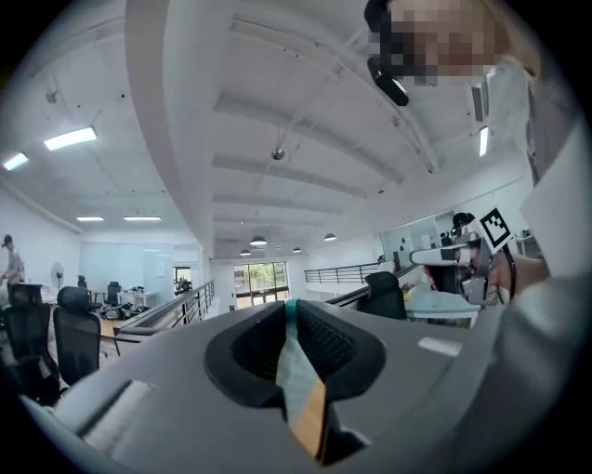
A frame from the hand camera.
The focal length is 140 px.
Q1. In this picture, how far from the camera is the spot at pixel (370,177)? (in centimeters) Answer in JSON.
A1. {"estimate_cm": 416.2}

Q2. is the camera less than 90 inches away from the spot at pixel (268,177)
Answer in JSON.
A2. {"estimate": false}

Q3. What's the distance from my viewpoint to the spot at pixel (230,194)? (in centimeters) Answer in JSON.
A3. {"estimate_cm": 403.9}

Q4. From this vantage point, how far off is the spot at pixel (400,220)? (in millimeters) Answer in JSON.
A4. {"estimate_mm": 4498}

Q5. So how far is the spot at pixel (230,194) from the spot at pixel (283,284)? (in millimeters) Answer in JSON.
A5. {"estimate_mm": 5290}

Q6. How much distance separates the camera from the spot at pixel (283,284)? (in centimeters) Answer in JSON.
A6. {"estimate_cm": 729.5}

